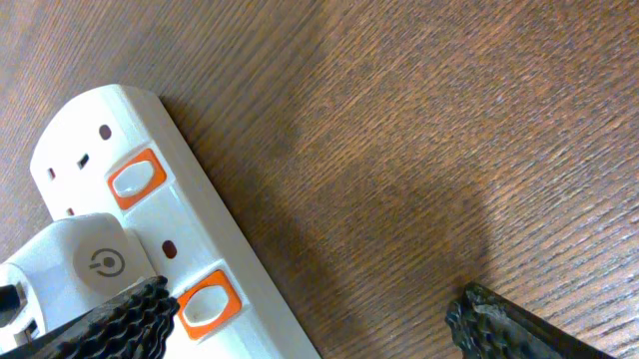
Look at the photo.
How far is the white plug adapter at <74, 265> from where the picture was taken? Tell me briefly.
Approximately 0.091 m.
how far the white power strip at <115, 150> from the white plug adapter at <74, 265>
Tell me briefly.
Somewhere around 0.054 m.
